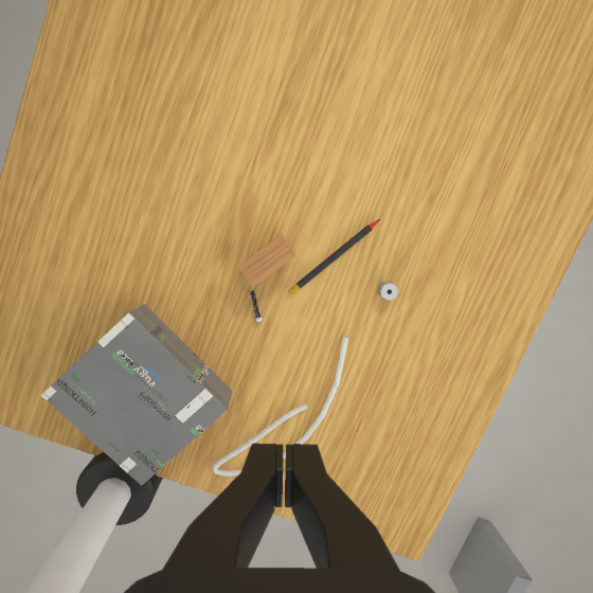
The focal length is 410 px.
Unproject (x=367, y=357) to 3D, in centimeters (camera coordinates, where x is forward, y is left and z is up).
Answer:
(48.4, -8.5, -7.3)

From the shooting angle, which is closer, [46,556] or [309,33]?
[309,33]

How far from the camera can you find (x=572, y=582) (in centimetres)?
165.2

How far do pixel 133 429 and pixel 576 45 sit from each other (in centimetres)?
62.6

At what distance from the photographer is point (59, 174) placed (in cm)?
43.4

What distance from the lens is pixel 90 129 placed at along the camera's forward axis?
428 mm

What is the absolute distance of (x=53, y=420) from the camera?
482 millimetres

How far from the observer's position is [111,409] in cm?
42.8

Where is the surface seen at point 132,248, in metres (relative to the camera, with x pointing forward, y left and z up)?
(0.451, 0.182, 0.054)

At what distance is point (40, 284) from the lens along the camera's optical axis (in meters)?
0.45

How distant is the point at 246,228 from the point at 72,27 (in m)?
0.26

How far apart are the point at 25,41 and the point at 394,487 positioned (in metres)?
1.56

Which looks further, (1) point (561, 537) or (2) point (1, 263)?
(1) point (561, 537)

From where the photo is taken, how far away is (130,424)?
0.43 metres

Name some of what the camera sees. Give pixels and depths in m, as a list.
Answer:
- pen [333,257]: 0.454 m
- gear [387,290]: 0.453 m
- box [140,394]: 0.427 m
- block [267,261]: 0.421 m
- bolt [255,307]: 0.461 m

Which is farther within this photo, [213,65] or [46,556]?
[46,556]

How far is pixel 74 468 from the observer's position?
147.8 centimetres

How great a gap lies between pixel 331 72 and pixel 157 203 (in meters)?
0.23
